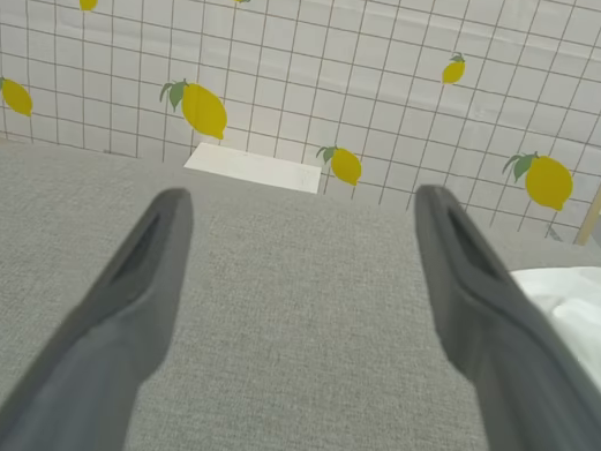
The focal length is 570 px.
What distance separates the spot at pixel 407,376 from the camera?
(A) 12 inches
(B) 24 inches
(A) 12 inches
What distance separates the spot at pixel 279,174 from the camera?
(A) 23 inches
(B) 35 inches
(B) 35 inches
What distance separates the spot at pixel 331,142 from the camera?
(A) 36 inches
(B) 12 inches
(C) 20 inches
(A) 36 inches
What distance separates the spot at pixel 201,322 from the camera?
(A) 35 inches
(B) 20 inches
(C) 12 inches
(C) 12 inches
What distance separates the spot at pixel 1,376 from the camera?
(A) 6 inches
(B) 10 inches
(B) 10 inches
What distance separates the spot at pixel 94,179 from the camera?
(A) 28 inches
(B) 16 inches
(C) 9 inches
(B) 16 inches
